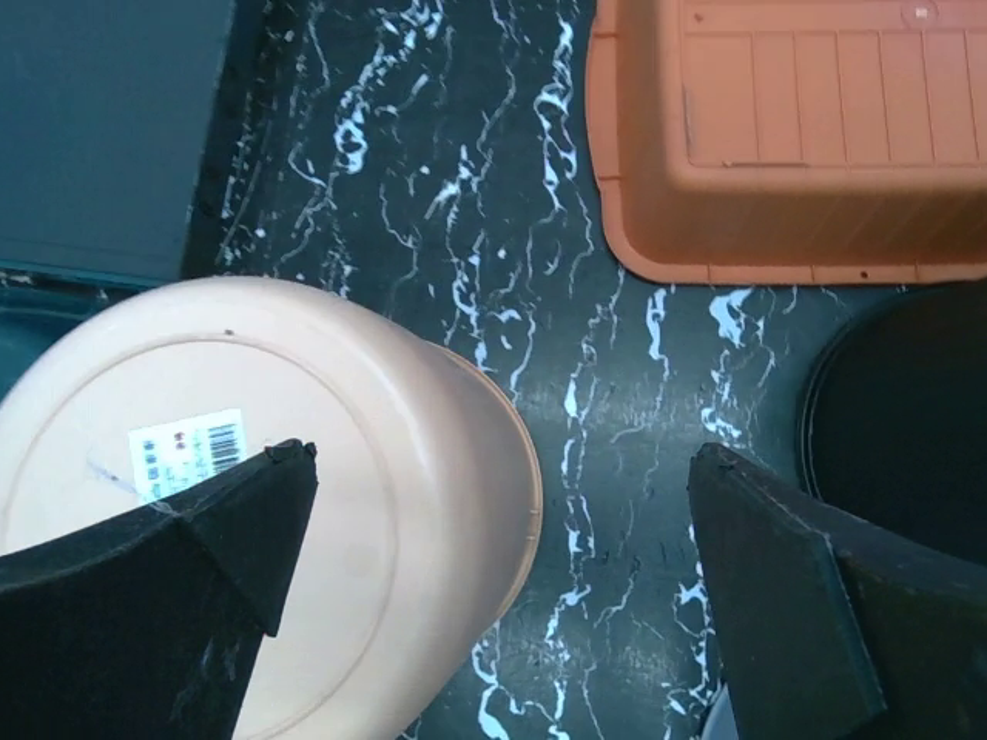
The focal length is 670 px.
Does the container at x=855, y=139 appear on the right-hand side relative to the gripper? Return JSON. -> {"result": true}
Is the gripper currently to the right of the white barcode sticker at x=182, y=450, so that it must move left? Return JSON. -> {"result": true}
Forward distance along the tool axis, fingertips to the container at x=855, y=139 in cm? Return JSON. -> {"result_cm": 27.7}
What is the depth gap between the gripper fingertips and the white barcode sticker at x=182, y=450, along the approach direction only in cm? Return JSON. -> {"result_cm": 5.6}
